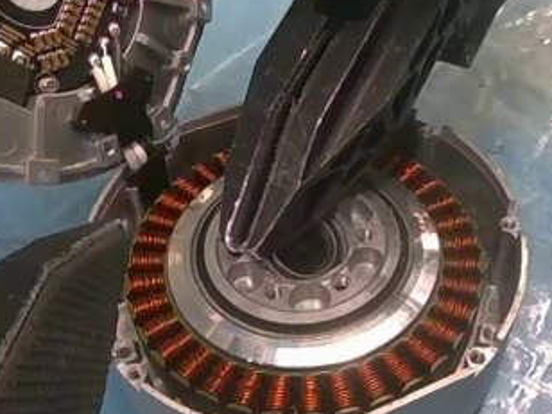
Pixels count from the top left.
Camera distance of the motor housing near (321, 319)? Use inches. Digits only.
5.6

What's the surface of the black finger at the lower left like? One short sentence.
It's covered in fine parallel ridges.

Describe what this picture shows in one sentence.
Black gripper fingers are positioned at an opened electric motor with a ring of copper windings and a metal hub, with another grey metal part holding electronic components at the upper left.

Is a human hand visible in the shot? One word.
No

